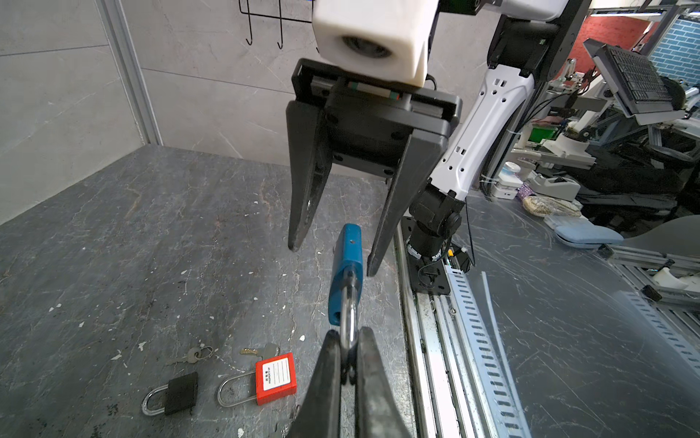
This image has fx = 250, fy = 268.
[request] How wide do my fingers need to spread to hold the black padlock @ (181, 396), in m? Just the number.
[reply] 0.031
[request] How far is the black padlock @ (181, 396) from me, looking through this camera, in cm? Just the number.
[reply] 27.4
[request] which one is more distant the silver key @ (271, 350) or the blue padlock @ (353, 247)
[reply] silver key
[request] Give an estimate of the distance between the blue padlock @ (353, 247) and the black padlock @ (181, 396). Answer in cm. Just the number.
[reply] 30.4
